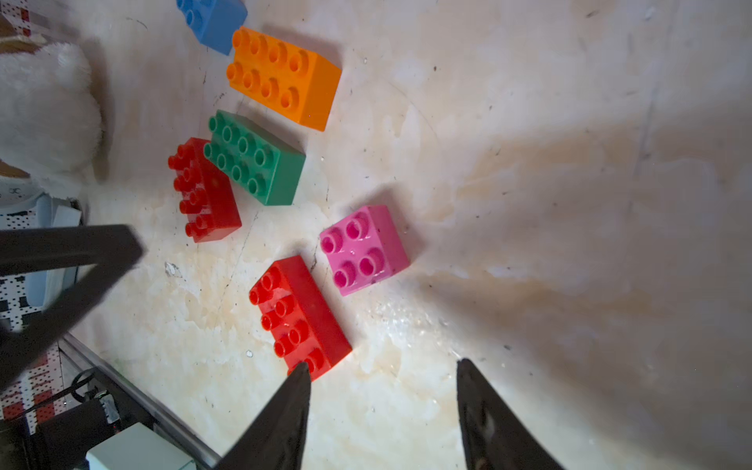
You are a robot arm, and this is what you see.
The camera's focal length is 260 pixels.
Q1. Determine the physical width of the red brick. No need to be exact. Write numbers in words.
A1. Four centimetres.

Q2. Tell me if the pink square would slide into a 2 centimetres opening without touching the sides. Reply YES or NO.
A2. NO.

Q3. Of the pink square and the red brick, which sits deeper in the scene?
A3. The red brick.

Q4. How long does the red brick measure from end to end? No need to be exact. Write numbers in words.
A4. Six centimetres.

